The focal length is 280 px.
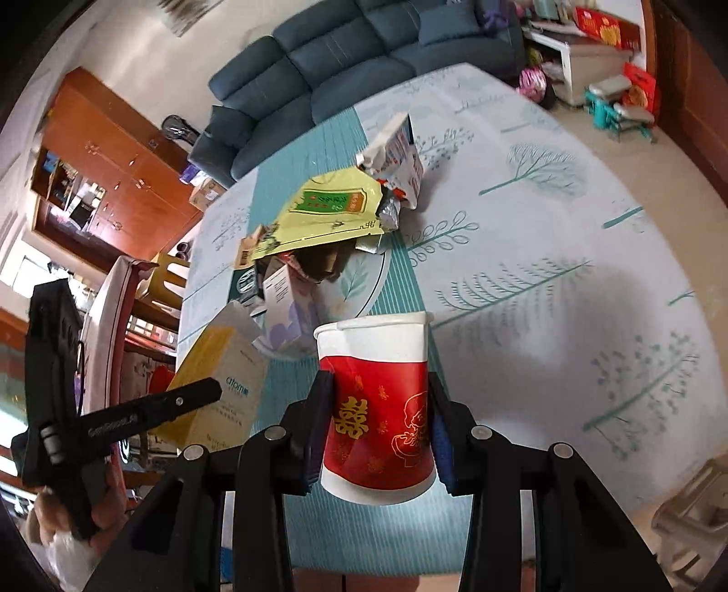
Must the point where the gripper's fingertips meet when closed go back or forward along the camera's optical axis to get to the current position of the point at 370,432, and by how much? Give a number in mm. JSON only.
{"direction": "back", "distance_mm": 28}

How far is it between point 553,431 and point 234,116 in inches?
92.87

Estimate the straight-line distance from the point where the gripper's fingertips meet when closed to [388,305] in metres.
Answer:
0.131

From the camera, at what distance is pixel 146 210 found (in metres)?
2.120

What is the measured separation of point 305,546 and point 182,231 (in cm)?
338.7

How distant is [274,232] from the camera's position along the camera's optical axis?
0.255 m

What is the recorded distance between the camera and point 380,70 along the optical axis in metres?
1.189

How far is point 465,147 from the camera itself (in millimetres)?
295

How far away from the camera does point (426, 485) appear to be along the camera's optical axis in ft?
0.328

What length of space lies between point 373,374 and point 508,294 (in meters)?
0.161

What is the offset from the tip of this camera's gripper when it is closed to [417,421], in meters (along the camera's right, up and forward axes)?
(0.014, -0.004, -0.032)

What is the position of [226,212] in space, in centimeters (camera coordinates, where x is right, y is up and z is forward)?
(-32.6, 21.6, 52.6)

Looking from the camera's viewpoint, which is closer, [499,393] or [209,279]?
[499,393]

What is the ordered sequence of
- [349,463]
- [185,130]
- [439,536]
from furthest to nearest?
[185,130] > [439,536] > [349,463]

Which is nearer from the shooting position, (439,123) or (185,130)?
(439,123)

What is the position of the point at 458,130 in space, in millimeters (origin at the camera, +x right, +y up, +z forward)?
(113, 246, 313)

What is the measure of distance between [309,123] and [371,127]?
1314mm

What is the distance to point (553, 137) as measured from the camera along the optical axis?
24.7 centimetres

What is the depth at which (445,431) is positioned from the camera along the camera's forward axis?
8.2cm

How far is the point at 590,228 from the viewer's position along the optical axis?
0.655ft

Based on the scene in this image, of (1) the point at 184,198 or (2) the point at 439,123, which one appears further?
(1) the point at 184,198

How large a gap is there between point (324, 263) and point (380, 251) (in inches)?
2.29

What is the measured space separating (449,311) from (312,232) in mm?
138

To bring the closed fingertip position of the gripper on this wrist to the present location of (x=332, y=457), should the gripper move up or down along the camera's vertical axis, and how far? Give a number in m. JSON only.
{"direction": "down", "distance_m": 0.025}

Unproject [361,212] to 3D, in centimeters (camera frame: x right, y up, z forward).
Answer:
(-1.2, 8.9, 24.2)

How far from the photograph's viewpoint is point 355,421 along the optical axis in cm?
10.5

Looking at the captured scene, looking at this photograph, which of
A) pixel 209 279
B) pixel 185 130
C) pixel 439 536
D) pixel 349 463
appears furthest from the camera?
pixel 185 130
